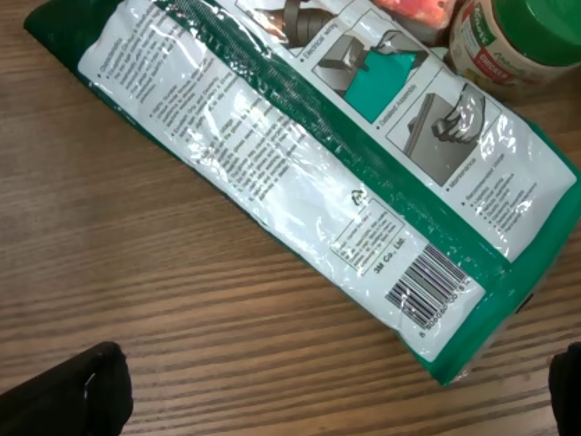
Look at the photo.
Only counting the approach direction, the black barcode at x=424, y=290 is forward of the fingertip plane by 11.8 cm.
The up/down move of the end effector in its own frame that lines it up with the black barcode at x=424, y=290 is 6.8 cm down.
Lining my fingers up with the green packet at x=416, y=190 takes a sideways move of 3.5 cm to the right.
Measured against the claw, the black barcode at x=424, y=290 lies right.
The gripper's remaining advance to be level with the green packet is 13.4 cm.
